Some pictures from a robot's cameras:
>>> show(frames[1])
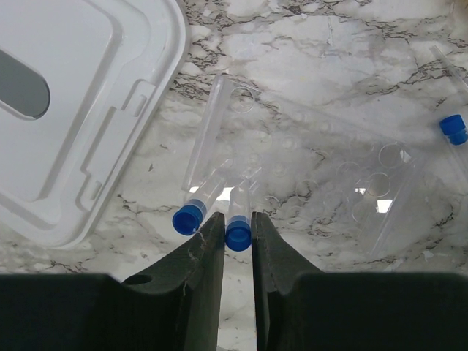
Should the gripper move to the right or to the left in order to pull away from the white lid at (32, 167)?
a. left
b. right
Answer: b
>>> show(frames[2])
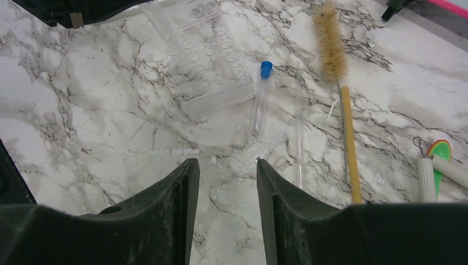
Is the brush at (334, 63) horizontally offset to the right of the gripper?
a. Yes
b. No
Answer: a
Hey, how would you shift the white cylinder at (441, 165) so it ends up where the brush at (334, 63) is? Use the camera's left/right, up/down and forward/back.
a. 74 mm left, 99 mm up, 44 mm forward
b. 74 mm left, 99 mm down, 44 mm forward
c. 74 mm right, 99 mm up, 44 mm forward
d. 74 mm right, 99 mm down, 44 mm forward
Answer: a
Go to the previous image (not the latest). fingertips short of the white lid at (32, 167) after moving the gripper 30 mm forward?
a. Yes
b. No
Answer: a
